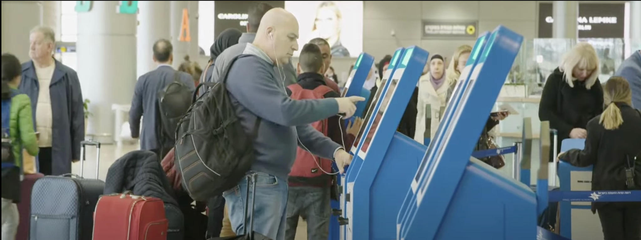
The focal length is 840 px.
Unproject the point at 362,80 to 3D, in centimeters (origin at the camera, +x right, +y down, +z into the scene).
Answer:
(21, -19, 415)

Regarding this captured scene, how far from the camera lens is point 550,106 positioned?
5016 millimetres

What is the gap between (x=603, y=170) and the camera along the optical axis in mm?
4062

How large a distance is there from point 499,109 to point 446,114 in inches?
122

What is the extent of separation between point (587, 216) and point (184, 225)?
2.15 metres

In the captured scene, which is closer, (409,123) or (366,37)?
(409,123)

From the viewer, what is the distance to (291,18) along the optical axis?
2934 millimetres

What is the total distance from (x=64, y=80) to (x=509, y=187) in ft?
11.6

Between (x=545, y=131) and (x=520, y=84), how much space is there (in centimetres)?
649

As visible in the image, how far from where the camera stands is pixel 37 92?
16.6 ft

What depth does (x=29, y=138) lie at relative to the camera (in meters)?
4.17

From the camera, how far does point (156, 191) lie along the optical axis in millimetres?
4027

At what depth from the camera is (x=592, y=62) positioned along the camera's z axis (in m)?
4.72

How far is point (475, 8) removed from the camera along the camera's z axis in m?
22.7

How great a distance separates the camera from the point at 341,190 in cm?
357

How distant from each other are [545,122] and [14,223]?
2639 millimetres

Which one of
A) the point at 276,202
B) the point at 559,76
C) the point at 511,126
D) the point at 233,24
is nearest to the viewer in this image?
the point at 276,202

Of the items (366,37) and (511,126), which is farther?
(366,37)

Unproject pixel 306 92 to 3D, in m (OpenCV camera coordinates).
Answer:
(-0.07, -0.14, 4.15)

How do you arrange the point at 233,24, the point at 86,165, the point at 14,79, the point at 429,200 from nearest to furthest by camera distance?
the point at 429,200, the point at 14,79, the point at 86,165, the point at 233,24

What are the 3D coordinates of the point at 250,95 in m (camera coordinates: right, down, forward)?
(-0.23, -0.08, 2.78)

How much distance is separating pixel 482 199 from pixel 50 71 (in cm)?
350

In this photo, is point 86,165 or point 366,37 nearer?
point 86,165
